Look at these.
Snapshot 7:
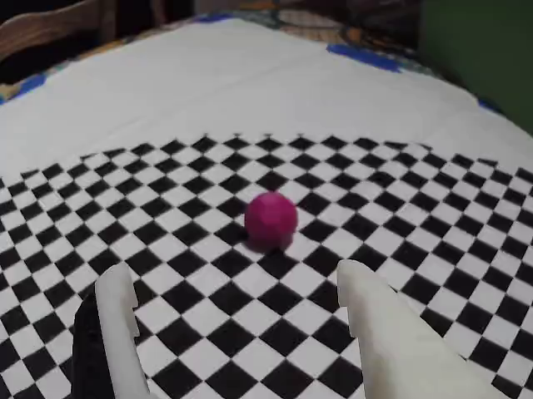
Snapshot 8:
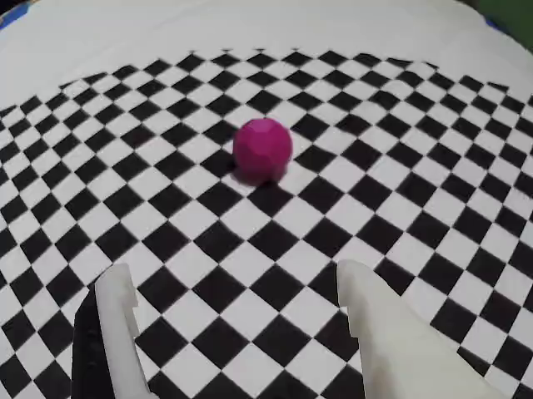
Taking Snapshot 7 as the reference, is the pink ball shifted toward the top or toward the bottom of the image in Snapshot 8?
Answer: toward the top
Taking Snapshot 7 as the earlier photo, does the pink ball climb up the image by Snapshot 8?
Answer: yes
